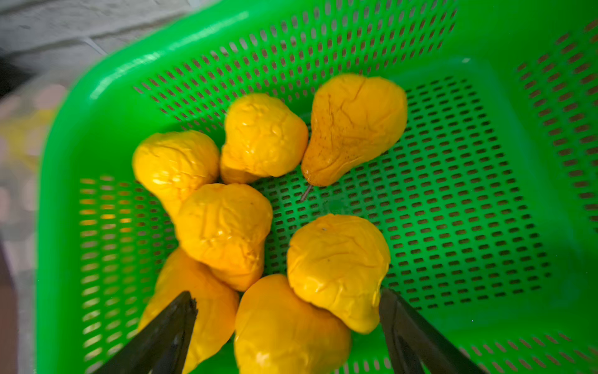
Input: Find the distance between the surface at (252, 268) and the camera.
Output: about 6.0 in
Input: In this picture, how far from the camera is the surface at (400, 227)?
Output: about 6.7 in
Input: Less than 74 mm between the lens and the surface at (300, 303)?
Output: no
